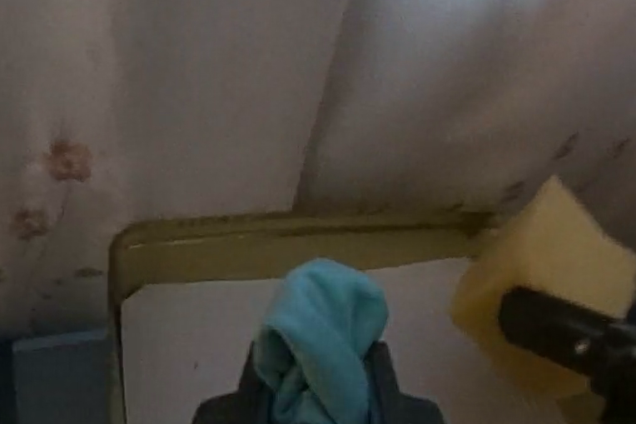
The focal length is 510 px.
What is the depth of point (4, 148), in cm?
15.0
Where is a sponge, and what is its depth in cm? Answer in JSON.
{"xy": [551, 249], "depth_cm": 16.4}
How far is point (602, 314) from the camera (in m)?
0.135
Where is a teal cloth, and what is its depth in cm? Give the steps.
Position in the image: (320, 328)
Opposite edges: (261, 377), (368, 387)
Apparent size = √((368 − 261)² + (387 − 377)²) = 107 px
Real size ≈ 2.1 cm
Distance from the camera = focal length × real size / apparent size = 510 × 2.1 / 107 = 10.0 cm
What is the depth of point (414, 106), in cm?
20.0
